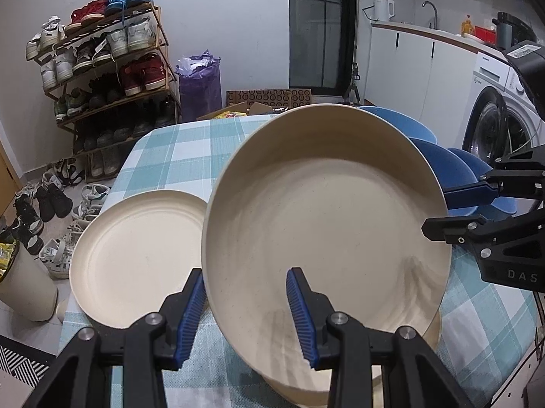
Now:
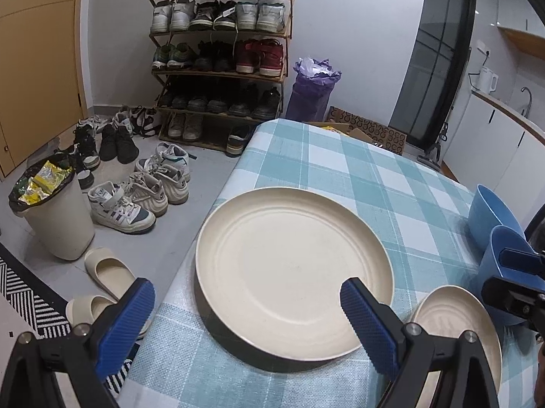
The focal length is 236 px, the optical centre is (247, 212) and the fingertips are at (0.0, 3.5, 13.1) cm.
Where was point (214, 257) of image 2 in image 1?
[84, 273]
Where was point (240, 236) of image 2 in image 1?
[104, 248]
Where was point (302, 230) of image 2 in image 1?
[152, 224]
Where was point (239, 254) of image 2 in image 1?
[104, 262]
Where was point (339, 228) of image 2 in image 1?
[184, 211]
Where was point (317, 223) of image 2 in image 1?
[164, 214]
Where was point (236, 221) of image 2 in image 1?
[100, 238]
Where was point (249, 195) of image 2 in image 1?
[106, 215]
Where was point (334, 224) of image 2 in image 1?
[180, 209]
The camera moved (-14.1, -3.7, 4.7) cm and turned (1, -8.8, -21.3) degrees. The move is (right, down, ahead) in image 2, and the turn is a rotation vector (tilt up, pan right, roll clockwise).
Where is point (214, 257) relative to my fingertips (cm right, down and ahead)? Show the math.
Match in image 1: (84, 273)
Lens distortion: too large to triangulate
Depth ≈ 21.6 cm
Right of the camera = (x - centre x) · depth / focal length = (214 - 247) · 21.6 / 236 = -3.0 cm
Down from the camera = (y - centre y) · depth / focal length = (257 - 212) · 21.6 / 236 = 4.1 cm
From the fingertips = (right, down, depth) - fingertips = (-3.0, 4.1, 21.6) - (0.0, 3.5, 13.1) = (-3.0, 0.6, 8.5) cm
If I closed now, would that point be between the fingertips? no
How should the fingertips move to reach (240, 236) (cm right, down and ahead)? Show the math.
Match in image 1: (104, 248)
Lens distortion: too large to triangulate
Depth ≈ 24.2 cm
Right of the camera = (x - centre x) · depth / focal length = (240 - 247) · 24.2 / 236 = -0.7 cm
Down from the camera = (y - centre y) · depth / focal length = (236 - 212) · 24.2 / 236 = 2.5 cm
From the fingertips = (right, down, depth) - fingertips = (-0.7, 2.5, 24.2) - (0.0, 3.5, 13.1) = (-0.7, -1.0, 11.1) cm
If I closed now, would that point be between the fingertips? no
